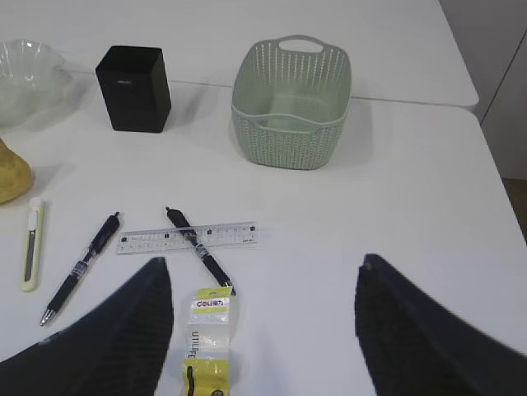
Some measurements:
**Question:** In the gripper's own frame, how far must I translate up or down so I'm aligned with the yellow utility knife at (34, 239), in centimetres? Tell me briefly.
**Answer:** Move the gripper 17.8 centimetres down.

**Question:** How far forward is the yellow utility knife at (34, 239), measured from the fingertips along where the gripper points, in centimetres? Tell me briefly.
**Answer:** Something like 30.2 centimetres.

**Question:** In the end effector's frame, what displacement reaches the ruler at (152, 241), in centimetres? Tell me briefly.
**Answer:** It's 12.0 centimetres left, 18.3 centimetres down and 30.2 centimetres forward.

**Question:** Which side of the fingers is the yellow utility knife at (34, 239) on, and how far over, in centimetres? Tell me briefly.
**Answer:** 25.3 centimetres left.

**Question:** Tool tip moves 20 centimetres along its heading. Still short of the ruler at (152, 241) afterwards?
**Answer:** yes

